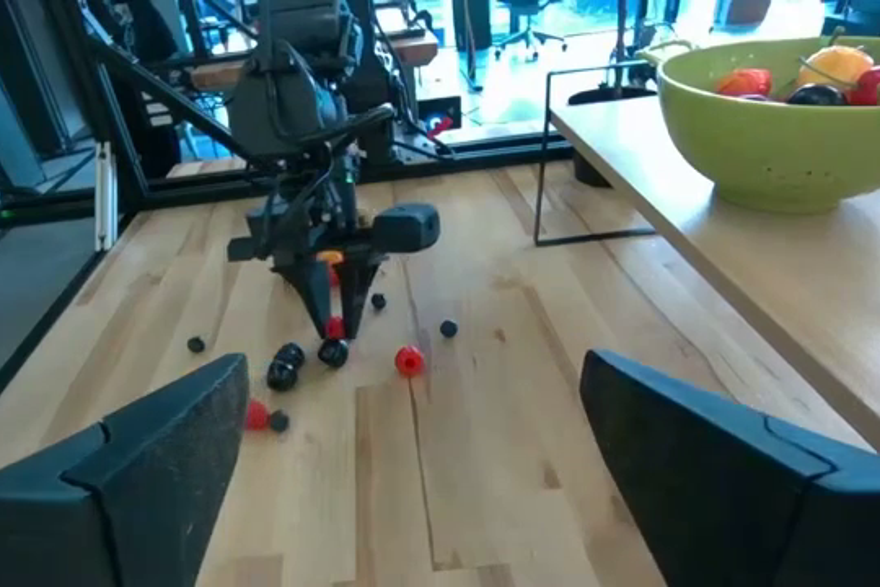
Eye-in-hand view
The fingertips would draw level with the lime-green bowl located at (789, 157) after a forward move of 16.0 centimeters.
The lateral move that lines the hand up with the lime-green bowl located at (789, 157) is 18.3 centimeters right.
Relative to where the jaws point in the wrist view, the lime-green bowl located at (789, 157) is 2.9 centimeters up.
